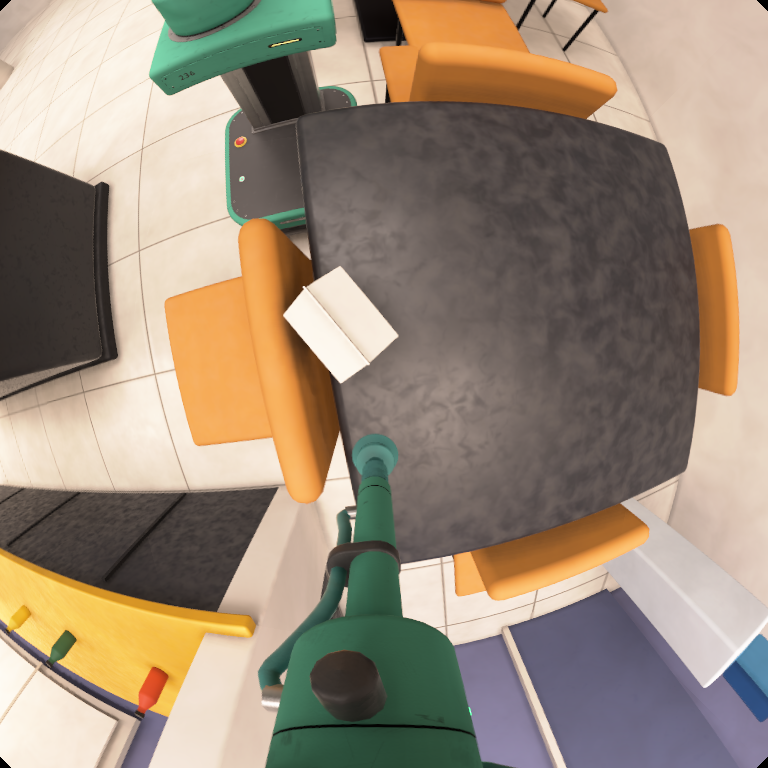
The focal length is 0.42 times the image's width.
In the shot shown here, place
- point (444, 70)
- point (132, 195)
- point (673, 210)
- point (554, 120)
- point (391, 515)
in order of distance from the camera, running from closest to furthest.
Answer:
point (391, 515), point (444, 70), point (554, 120), point (673, 210), point (132, 195)

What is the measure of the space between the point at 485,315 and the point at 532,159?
0.322 metres

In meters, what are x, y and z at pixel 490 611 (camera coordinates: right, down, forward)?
(0.666, 1.424, 1.593)

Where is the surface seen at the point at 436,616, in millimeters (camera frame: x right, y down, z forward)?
(316, 1399, 1574)

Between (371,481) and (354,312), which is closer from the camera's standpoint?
(371,481)

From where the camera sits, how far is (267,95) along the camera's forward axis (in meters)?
0.652

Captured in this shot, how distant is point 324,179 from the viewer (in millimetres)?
447

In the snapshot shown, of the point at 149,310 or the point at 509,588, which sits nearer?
the point at 509,588

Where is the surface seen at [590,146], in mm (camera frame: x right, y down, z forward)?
(424, -487, 437)

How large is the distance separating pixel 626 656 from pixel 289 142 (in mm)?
3080

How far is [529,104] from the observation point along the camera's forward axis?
45.1 cm

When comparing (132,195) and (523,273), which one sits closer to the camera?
(523,273)

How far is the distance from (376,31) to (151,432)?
90.97 inches

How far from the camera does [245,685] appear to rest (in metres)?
0.422

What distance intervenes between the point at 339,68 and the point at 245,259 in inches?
57.24

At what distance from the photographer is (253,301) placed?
39.7 centimetres

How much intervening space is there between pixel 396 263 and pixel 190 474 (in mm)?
1437

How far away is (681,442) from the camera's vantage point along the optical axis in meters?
0.575

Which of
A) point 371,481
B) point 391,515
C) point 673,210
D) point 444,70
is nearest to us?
point 391,515

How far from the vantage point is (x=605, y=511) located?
63.6 cm

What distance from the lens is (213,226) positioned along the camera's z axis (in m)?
1.130

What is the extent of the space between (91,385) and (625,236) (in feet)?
7.265

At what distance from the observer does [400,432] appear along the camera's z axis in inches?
20.94
